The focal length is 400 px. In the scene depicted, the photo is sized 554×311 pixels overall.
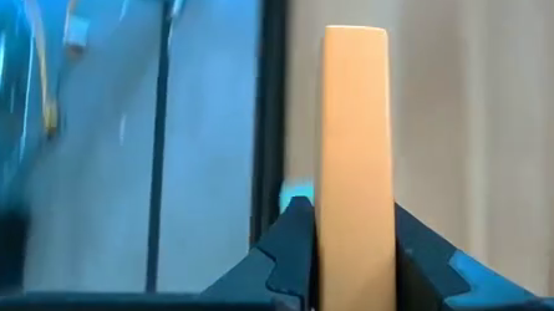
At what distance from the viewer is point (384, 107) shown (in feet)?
0.26

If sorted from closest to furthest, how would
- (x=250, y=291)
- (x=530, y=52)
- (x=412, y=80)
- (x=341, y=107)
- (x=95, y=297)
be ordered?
(x=95, y=297), (x=250, y=291), (x=341, y=107), (x=530, y=52), (x=412, y=80)

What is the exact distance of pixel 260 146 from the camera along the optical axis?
34.2 centimetres

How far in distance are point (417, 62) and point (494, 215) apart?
4.64 inches

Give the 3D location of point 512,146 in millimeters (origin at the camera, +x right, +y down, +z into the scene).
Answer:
(146, -6, 239)

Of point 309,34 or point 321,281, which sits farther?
point 309,34

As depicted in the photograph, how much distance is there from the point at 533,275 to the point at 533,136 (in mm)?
83

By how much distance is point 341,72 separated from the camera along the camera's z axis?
3.28 inches

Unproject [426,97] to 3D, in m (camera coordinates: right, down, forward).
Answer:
(0.106, -0.041, 0.276)

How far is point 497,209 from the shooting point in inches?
9.44

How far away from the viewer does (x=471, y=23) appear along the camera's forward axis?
26.3cm

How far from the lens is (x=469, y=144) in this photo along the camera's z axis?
0.26 metres

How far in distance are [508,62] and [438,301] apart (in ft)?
0.79

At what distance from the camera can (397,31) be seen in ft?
0.97

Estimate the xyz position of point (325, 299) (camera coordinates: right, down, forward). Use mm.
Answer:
(9, 26, 73)

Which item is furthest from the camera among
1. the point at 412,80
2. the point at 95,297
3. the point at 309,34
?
the point at 309,34

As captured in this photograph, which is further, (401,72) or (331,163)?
(401,72)

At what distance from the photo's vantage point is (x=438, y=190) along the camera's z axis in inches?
10.36

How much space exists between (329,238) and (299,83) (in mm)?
282

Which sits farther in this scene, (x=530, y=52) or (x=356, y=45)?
(x=530, y=52)

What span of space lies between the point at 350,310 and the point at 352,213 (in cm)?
1.7

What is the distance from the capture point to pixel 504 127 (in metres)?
0.24

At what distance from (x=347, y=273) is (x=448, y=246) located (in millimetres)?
19
